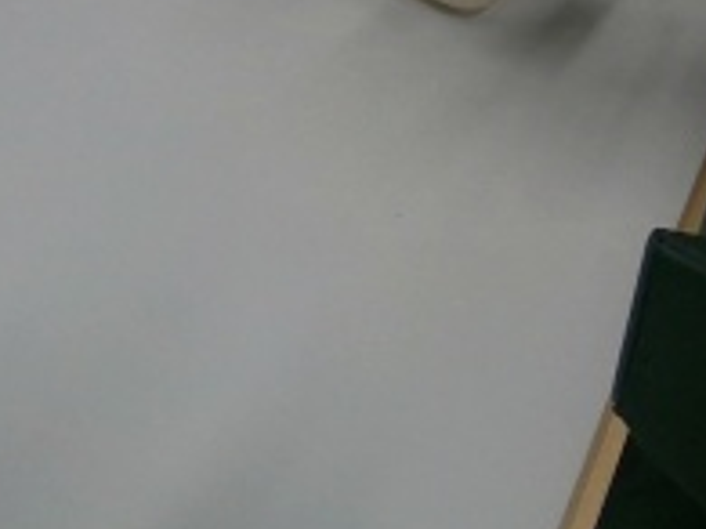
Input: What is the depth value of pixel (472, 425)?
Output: ~263 millimeters.
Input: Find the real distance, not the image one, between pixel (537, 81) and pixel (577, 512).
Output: ~247 millimeters.
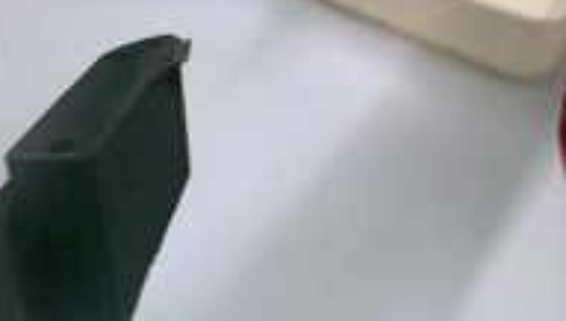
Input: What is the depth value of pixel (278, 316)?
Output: ~285 millimeters.
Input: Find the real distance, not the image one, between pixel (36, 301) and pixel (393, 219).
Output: ~253 millimeters.
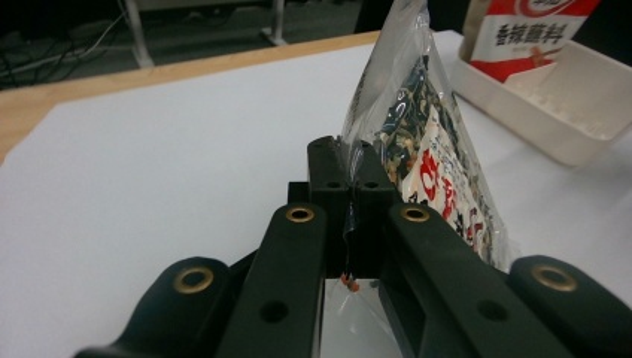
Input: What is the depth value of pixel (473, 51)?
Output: ~453 millimeters.
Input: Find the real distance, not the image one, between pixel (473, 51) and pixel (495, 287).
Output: ~485 millimeters.
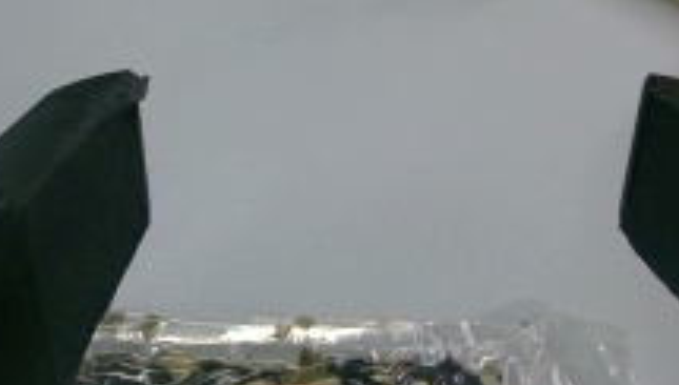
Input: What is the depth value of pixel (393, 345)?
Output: ~230 millimeters.
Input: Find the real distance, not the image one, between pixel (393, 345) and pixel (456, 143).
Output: ~108 millimeters.
